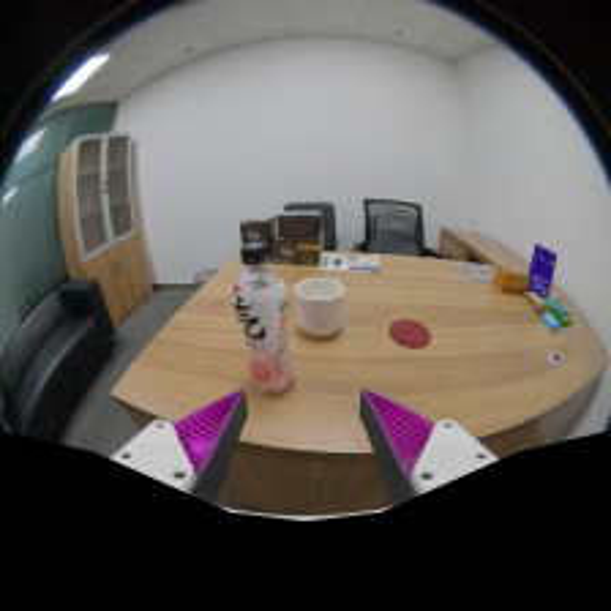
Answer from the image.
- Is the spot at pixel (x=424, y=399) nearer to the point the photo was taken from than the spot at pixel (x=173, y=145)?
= yes
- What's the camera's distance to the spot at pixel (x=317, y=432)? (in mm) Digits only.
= 275
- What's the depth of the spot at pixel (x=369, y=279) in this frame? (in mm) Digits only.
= 670
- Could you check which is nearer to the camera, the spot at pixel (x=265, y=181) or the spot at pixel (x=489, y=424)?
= spot at pixel (x=489, y=424)
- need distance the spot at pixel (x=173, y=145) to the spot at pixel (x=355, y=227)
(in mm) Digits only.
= 1869
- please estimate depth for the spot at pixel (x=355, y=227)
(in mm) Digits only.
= 1876
